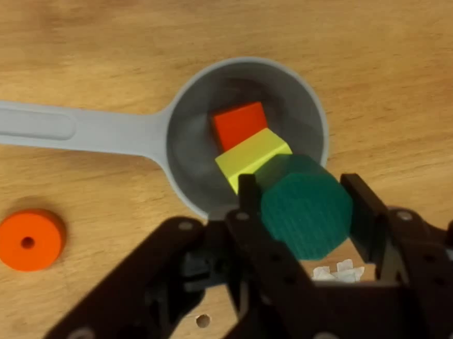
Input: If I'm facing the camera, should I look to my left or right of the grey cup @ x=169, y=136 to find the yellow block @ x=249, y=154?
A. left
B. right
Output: A.
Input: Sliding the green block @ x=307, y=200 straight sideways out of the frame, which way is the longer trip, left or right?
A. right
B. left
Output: B.
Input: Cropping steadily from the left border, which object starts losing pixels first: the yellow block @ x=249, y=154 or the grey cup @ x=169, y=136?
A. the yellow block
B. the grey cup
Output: B.
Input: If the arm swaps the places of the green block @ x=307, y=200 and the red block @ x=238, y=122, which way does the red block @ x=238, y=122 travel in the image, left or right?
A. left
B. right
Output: B.
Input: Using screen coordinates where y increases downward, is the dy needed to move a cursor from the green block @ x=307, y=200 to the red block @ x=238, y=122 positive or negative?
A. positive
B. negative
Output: B.
